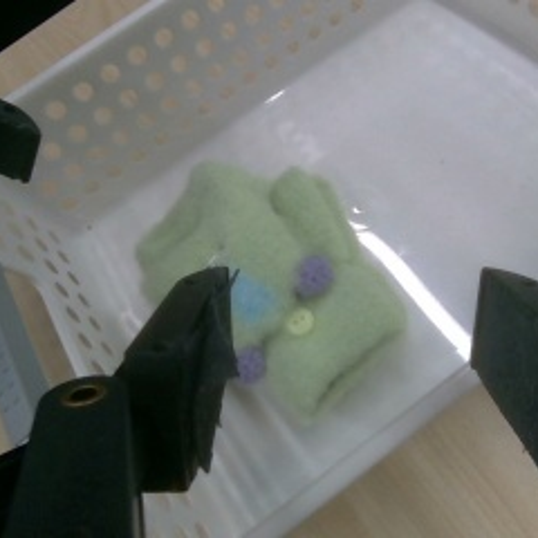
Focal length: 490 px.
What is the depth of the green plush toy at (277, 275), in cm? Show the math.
Physical span ≈ 10.7 cm
Opposite edges: (184, 192), (373, 362)
Span in pixels = √((373 - 184)² + (362 - 192)²) = 254 px
Distance = focal length · physical span / span in pixels = 490 · 10.7 / 254 = 20.6 cm
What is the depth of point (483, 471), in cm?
18.9
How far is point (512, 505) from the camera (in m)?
0.182
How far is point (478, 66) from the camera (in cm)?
26.7
